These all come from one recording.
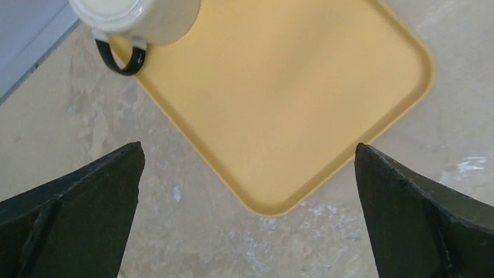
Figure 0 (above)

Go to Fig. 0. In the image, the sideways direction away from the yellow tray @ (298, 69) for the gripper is left.
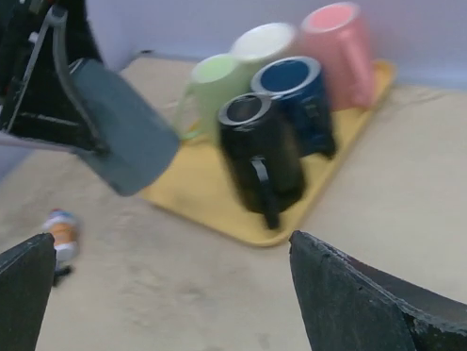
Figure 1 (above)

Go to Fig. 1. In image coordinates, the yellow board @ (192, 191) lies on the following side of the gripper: right.
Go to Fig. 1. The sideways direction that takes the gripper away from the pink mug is left.
